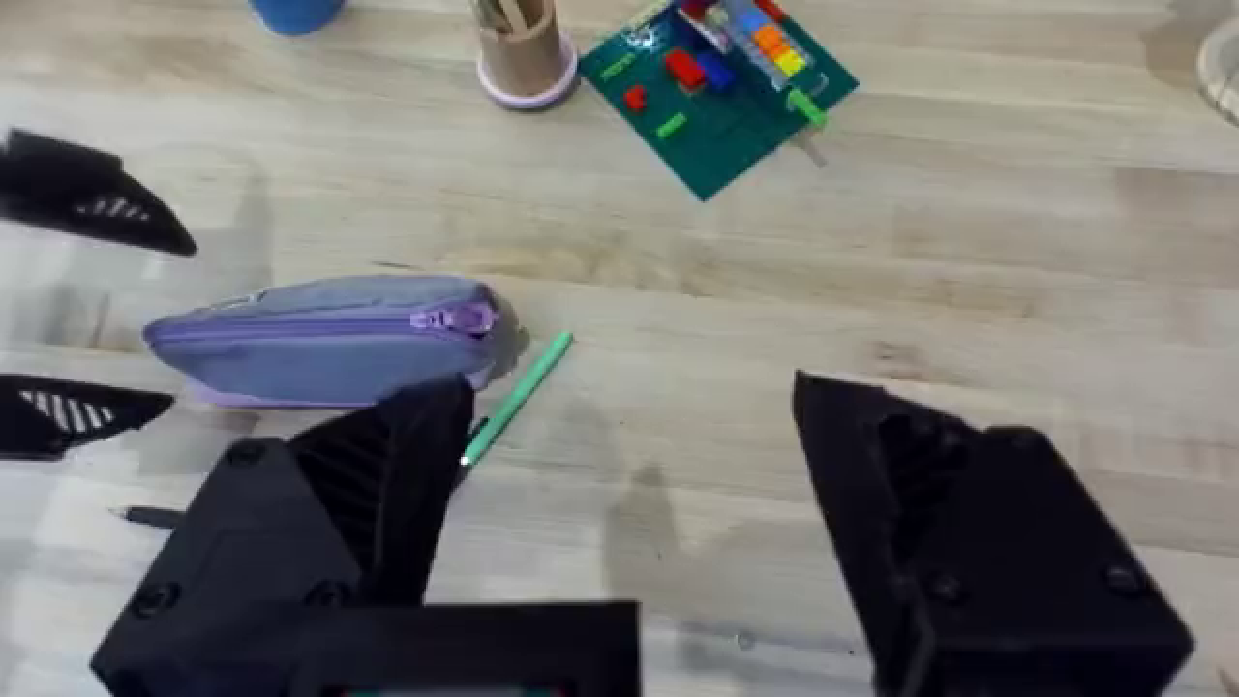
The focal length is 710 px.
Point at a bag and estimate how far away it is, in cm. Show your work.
Location: (320, 345)
Edge pixels: (146, 342), (496, 342)
Size in pixels = 496 - 146 = 350 px
Actual size ≈ 22.5 cm
Distance = focal length × actual size / size in pixels = 710 × 22.5 / 350 = 45.6 cm
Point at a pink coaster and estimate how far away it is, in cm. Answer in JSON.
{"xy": [517, 103], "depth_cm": 54.9}
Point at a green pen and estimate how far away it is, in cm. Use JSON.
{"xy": [548, 359], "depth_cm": 49.6}
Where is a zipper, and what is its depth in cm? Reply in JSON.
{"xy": [457, 320], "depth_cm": 42.5}
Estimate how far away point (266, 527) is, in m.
0.120
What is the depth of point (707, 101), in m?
0.549
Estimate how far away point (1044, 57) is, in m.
0.552
